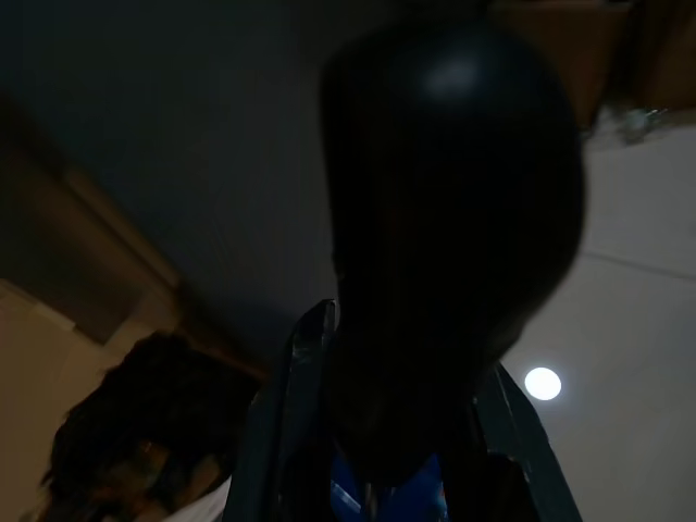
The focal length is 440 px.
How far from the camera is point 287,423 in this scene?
2.55 inches

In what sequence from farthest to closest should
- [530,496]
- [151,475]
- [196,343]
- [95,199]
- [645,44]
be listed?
[645,44] → [196,343] → [151,475] → [95,199] → [530,496]

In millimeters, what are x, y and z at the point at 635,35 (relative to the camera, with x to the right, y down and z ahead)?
(636, -501, 949)

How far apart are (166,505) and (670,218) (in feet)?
3.314

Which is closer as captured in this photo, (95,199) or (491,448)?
(491,448)

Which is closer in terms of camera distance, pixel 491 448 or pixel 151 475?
pixel 491 448

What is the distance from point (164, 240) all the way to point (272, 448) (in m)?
0.377

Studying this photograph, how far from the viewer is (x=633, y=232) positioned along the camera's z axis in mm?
853

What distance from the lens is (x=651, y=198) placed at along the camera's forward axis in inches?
34.61

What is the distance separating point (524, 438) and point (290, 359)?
3.9 cm

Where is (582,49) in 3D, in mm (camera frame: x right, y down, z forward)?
(467, -422, 853)

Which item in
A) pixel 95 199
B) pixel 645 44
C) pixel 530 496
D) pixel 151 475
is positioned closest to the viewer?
pixel 530 496

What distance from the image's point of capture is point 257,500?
0.188ft

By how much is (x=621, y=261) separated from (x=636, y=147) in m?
0.305

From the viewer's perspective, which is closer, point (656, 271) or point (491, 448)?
point (491, 448)

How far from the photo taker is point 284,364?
0.074 m

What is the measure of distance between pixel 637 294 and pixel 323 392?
35.89 inches

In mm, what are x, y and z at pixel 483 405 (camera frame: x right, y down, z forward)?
(22, 23, 69)

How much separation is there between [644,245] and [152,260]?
873 millimetres

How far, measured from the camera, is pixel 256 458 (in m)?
0.062

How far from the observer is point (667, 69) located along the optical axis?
0.914 meters

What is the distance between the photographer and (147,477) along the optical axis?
56.4 centimetres

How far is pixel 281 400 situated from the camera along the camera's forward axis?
6.8cm
